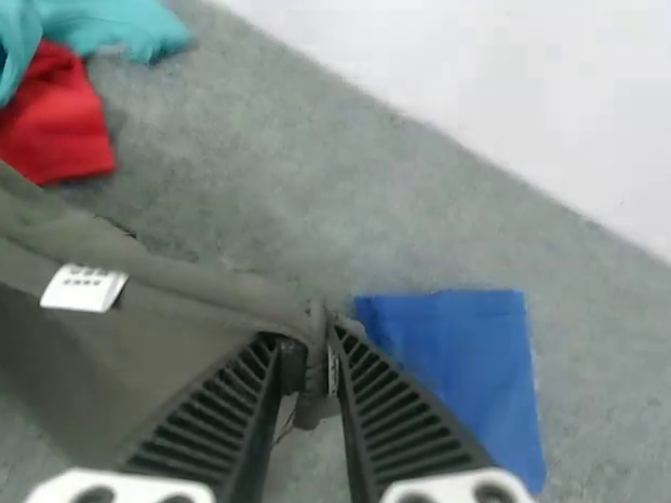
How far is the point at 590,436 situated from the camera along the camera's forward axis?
423 millimetres

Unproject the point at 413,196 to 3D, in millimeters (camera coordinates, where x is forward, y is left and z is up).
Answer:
(458, -74, 52)

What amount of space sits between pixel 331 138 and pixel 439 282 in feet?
0.542

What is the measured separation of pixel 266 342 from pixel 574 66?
40.6 cm

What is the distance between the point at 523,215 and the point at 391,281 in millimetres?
177

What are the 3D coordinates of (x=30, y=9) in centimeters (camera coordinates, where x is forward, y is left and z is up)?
(35.0, 21.7, 17.3)

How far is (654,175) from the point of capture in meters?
0.469

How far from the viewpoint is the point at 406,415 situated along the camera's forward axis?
9.6cm

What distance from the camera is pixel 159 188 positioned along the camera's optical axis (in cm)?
38.1

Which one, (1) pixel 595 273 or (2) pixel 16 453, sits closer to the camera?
(2) pixel 16 453

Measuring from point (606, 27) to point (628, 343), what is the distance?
0.972ft

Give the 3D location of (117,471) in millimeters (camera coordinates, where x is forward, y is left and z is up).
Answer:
(77, 34, -34)

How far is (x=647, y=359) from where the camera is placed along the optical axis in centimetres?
47.9

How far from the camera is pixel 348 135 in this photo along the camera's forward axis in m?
0.461

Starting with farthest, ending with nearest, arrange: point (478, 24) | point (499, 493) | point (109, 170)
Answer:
point (478, 24) > point (109, 170) > point (499, 493)

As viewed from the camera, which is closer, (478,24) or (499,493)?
(499,493)

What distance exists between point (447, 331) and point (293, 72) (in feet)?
0.920

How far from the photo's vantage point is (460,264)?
447 millimetres

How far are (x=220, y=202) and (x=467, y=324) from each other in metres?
0.228

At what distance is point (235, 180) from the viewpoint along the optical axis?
0.404 metres

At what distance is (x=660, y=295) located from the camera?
52.1cm

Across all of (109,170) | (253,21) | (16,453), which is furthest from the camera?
(253,21)

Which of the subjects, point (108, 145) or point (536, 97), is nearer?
point (108, 145)
